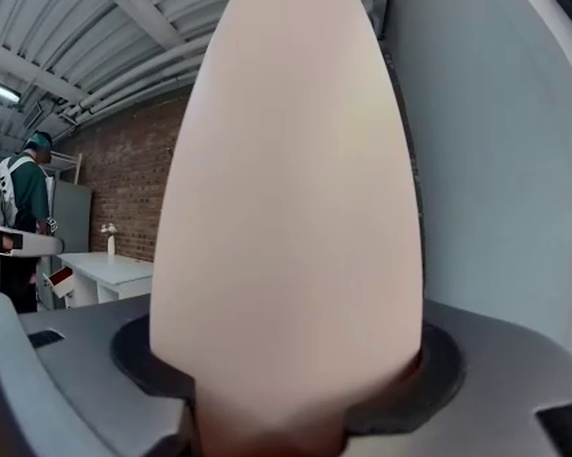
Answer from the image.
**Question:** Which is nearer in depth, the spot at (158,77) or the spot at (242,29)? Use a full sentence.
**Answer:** In the depth comparison of the spot at (158,77) and the spot at (242,29), the closer one is the spot at (242,29).

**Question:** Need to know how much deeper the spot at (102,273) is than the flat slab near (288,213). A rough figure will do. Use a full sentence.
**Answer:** The depth gap between the flat slab near (288,213) and the farther spot at (102,273) is 109 centimeters.

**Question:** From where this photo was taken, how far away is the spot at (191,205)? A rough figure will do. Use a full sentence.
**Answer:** The scene depth at the spot at (191,205) is 6 centimeters.

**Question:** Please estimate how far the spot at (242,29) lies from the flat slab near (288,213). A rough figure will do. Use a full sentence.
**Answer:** The distance of the spot at (242,29) from the flat slab near (288,213) is about 8 centimeters.

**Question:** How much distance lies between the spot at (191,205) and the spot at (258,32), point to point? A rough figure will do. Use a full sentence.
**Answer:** A string stretched from the spot at (191,205) to the spot at (258,32) would measure 8 centimeters.

